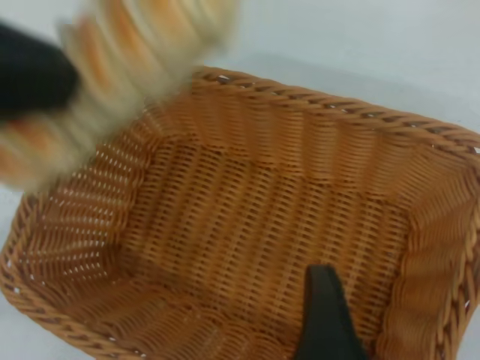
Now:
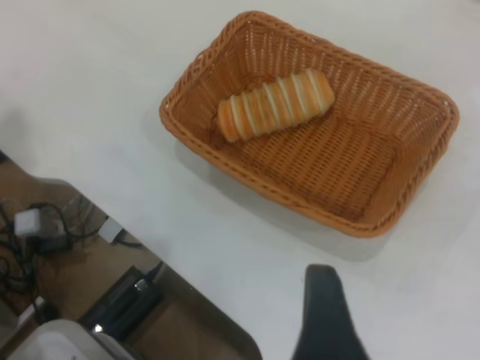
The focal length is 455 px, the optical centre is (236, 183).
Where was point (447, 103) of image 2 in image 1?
[479, 150]
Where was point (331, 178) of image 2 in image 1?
hidden
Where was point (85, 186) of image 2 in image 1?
out of view
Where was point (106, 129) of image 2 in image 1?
out of view
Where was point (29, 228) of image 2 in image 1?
hidden
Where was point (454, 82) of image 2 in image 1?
out of view
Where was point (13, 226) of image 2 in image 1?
hidden
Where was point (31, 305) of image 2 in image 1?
out of view
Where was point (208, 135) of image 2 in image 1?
[112, 255]
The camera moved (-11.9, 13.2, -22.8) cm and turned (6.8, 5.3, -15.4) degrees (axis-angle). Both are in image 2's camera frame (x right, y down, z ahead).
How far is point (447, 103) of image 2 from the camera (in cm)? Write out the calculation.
In image 1: (479, 150)
Lens distortion: small
Without the rotation = (479, 150) rotated by (-6.8, -5.3, 15.4) degrees = (422, 262)
Parallax in y = 262 - 103 = 159 px
Pixels from centre = 262 - 183 = 79 px
Depth = (focal length * move down - pixels from centre * move ahead) / parallax = (455 * 13.2 - 79 * (-22.8)) / 159 = (6006 - (-1801.2)) / 159 = 7807.2 / 159 = 49.1 cm
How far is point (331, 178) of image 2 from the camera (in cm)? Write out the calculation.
In image 1: hidden, so can't triangulate
Depth ≈ 55.4 cm
